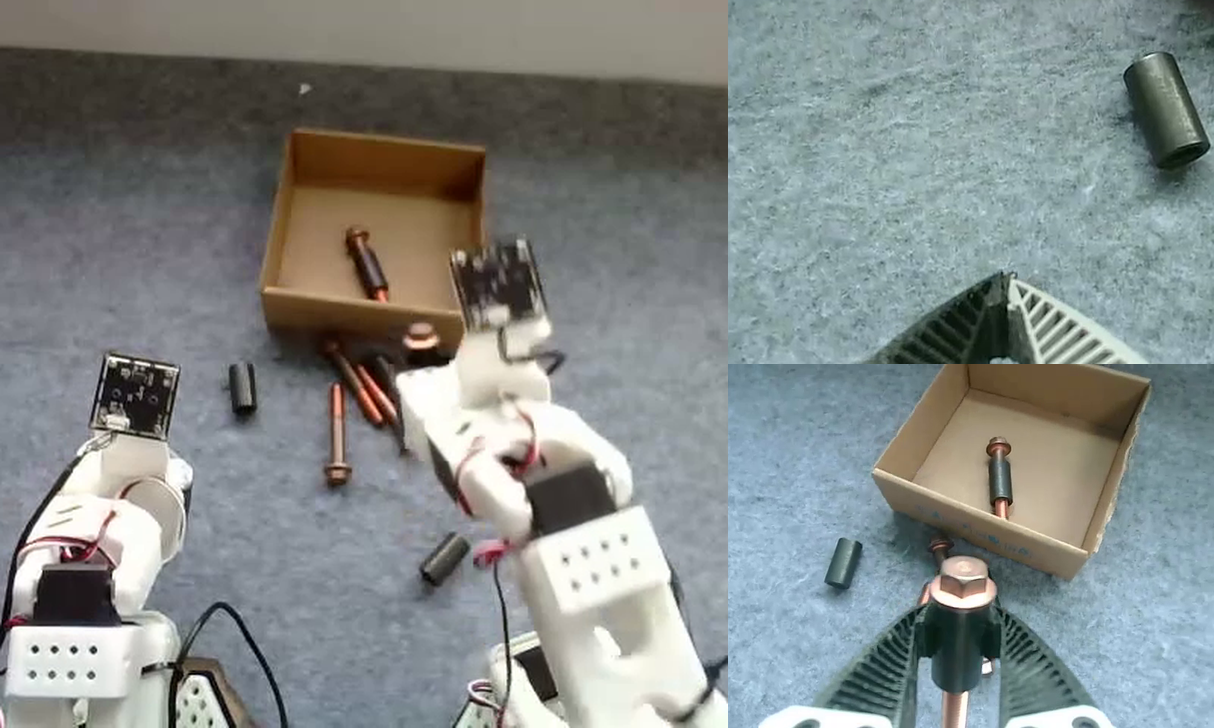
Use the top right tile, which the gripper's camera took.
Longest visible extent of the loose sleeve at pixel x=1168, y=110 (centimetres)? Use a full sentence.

A ruler laid along the loose sleeve at pixel x=1168, y=110 would read about 3.7cm.

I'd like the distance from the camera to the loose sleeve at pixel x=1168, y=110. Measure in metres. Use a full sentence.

Seen from the camera, the loose sleeve at pixel x=1168, y=110 lies at a depth of 0.164m.

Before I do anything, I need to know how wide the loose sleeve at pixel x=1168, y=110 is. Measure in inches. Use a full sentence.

The loose sleeve at pixel x=1168, y=110 measures 0.7in across.

